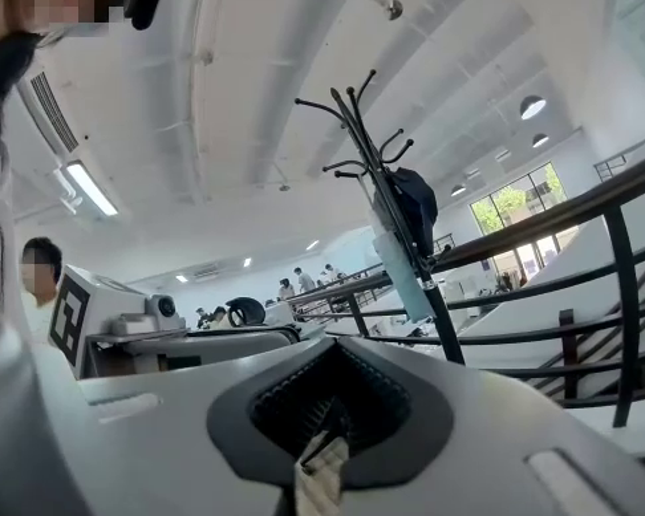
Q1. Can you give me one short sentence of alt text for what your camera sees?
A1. A tilted view of a bright, white indoor space with a curved dark railing, a coat rack and several people.

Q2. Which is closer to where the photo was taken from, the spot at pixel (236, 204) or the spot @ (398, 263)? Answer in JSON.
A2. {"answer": "spot @ (398, 263)"}

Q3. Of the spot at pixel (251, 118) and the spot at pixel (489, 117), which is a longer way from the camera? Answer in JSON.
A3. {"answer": "spot at pixel (489, 117)"}

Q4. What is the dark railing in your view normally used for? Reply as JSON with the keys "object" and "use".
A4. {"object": "railing", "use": "keeping people from falling over an edge and giving them something to hold"}

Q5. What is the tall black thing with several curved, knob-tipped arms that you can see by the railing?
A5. A coat rack

